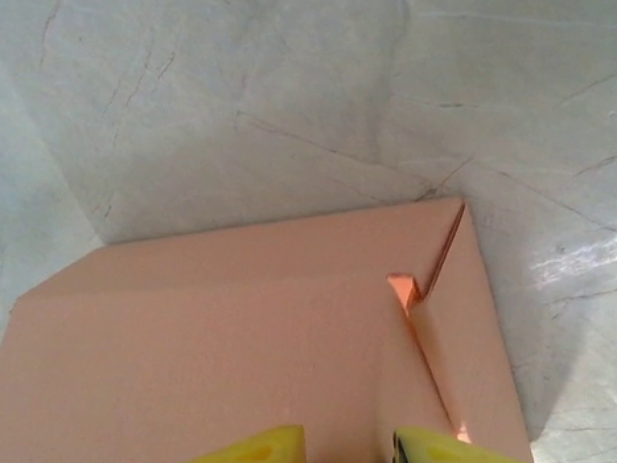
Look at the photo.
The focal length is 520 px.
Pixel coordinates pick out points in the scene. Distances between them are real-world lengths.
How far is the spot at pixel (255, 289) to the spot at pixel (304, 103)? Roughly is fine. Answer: The distance is about 2 in.
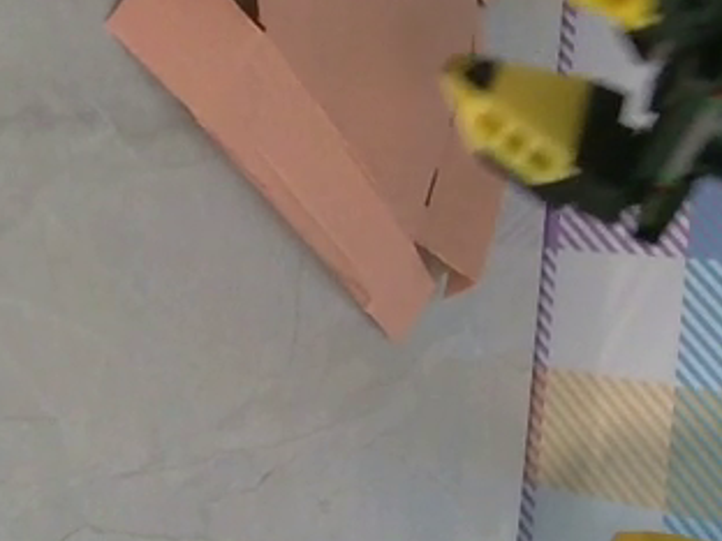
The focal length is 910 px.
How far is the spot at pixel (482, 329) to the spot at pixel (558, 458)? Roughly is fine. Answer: The distance is about 8 in.
